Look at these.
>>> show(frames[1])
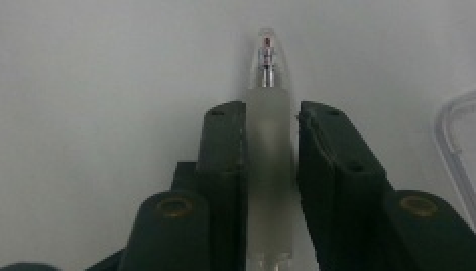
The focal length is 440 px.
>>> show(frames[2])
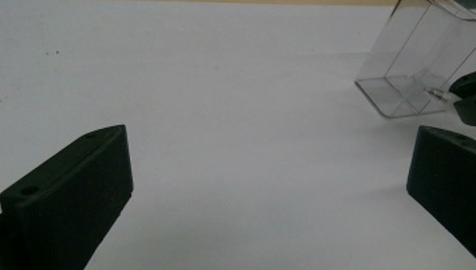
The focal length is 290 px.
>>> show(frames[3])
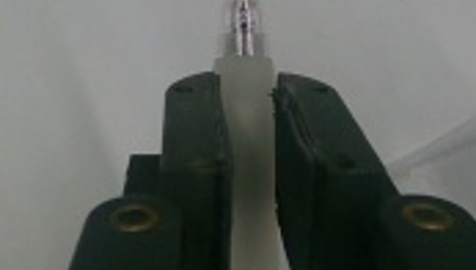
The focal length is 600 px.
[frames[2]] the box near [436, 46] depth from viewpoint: 21.2 centimetres.
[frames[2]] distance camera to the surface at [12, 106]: 21.6 centimetres.
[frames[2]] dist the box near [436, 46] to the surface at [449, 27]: 1.6 centimetres.
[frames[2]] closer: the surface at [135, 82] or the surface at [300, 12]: The surface at [135, 82].
